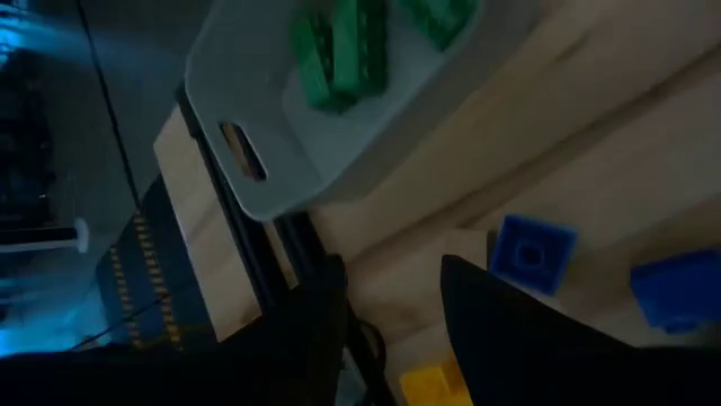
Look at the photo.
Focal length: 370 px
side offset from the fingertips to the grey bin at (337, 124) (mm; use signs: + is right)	-30
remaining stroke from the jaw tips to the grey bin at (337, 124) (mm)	184
